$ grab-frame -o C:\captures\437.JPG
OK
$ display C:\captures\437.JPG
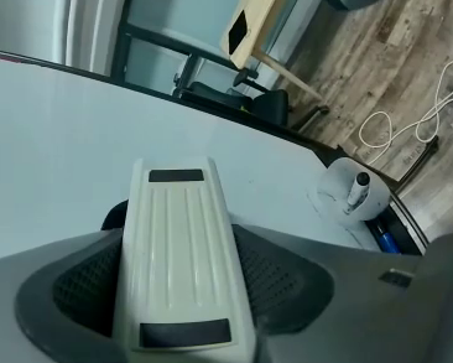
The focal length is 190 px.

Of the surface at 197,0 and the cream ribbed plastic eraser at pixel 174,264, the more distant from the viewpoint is the surface at 197,0.
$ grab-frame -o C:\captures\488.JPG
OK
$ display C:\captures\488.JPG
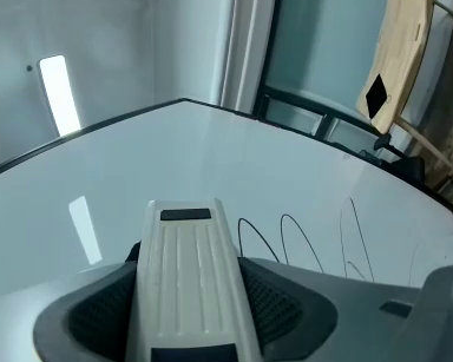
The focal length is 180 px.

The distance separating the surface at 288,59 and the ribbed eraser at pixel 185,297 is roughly 255.5 centimetres.
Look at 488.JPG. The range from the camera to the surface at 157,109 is 36.6 centimetres.
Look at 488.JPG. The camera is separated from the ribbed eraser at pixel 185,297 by 8.5 centimetres.
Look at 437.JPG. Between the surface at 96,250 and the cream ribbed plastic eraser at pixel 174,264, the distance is 3.2 centimetres.
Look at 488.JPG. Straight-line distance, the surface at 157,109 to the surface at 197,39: 190.8 centimetres.
